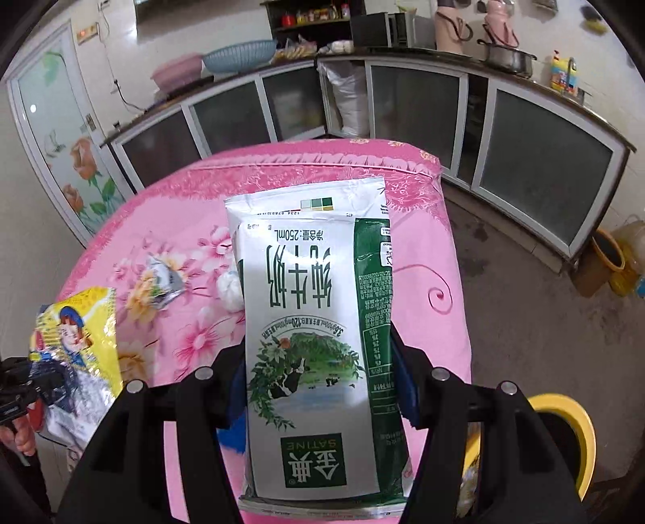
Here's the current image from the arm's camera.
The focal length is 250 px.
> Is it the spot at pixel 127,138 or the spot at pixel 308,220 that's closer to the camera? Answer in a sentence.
Weighing the spot at pixel 127,138 against the spot at pixel 308,220 for camera distance, the nearer is the spot at pixel 308,220.
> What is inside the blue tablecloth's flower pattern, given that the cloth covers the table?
The tablecloth is pink, not blue, and its pattern shows pink and yellowish flowers.
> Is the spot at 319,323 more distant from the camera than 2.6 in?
Yes.
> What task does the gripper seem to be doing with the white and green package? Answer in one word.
Grasping
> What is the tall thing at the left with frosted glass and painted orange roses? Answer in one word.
Door
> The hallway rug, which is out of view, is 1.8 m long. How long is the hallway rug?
The hallway rug is 1.8 m long.
